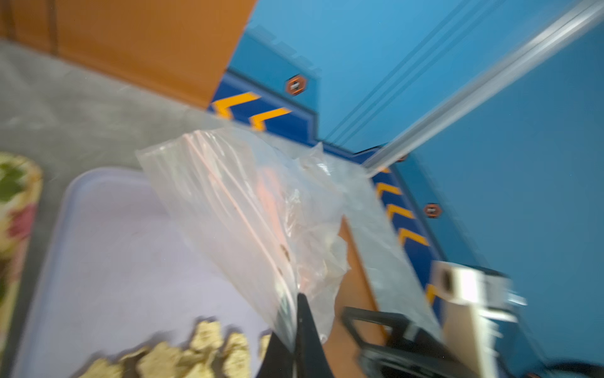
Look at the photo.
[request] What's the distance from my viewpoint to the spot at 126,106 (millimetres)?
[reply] 294 millimetres.
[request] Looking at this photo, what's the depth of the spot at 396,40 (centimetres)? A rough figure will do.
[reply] 42 centimetres.
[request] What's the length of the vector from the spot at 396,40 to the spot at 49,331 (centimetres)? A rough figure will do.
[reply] 59 centimetres.
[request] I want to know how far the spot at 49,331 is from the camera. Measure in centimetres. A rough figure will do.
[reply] 16 centimetres.
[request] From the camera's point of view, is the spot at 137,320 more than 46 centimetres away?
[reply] No.
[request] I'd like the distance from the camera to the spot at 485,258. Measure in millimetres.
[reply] 540 millimetres.
